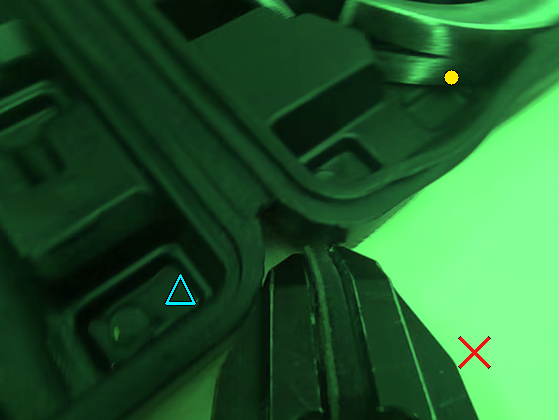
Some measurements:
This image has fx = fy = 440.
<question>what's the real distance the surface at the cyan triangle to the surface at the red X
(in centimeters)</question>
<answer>6.6 centimetres</answer>
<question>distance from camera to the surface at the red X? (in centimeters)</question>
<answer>9.6 centimetres</answer>
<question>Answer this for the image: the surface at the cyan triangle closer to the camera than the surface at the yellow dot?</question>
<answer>Yes</answer>
